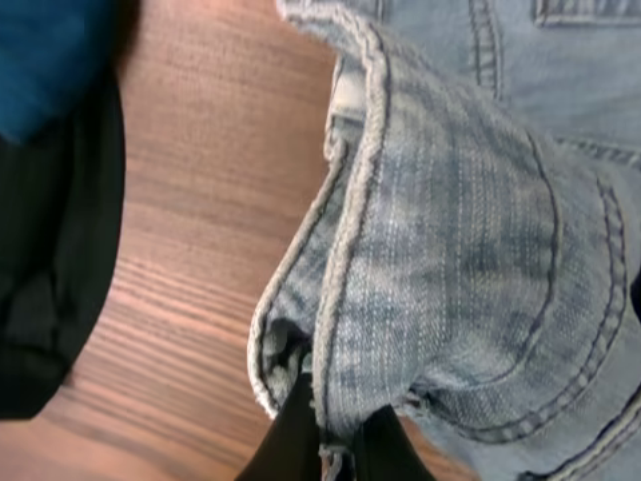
Which of the point at 84,369 and the point at 7,186 is at the greater distance from the camera?
the point at 84,369
Distance of the point at 36,225 relative to the point at 15,295? Report lengths in inches. Round it.
2 inches
Checking: how far is the point at 15,295 from my camera right now? Report lengths in inches. Round it.
9 inches
Would you say the point at 198,349 is behind the point at 283,450, depth-wise, from the camera's view?
yep
is the camera less than 6 inches away from the point at 36,225
nope
Let me check the distance from the point at 7,186 to the point at 84,369. Report lengths in inches. Round it.
4 inches
Are the camera and the point at 103,78 separated by more than 16 inches?
nope
